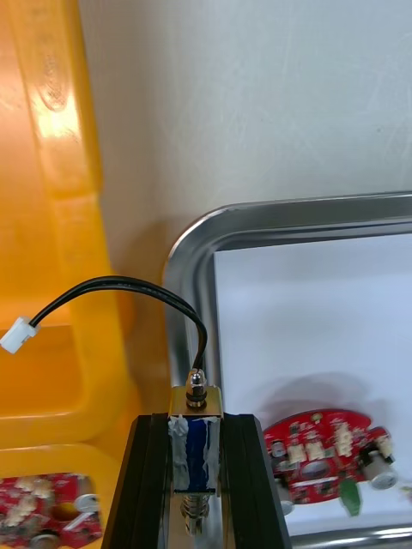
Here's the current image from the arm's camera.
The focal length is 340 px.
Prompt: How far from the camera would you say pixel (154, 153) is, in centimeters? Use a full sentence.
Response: Seen from the camera, pixel (154, 153) lies at a depth of 16.5 cm.

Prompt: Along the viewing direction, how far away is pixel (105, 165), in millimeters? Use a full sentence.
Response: In this image, the depth of pixel (105, 165) is roughly 166 mm.

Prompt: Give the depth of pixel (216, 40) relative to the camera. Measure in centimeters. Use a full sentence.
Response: The camera sees pixel (216, 40) at a depth of 15.3 cm.

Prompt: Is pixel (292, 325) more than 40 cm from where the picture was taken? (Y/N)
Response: N

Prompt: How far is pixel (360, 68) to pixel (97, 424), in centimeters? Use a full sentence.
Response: A straight line from pixel (360, 68) to pixel (97, 424) would be 19.5 cm long.

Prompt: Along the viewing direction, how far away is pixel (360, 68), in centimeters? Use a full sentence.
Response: The camera sees pixel (360, 68) at a depth of 15.9 cm.

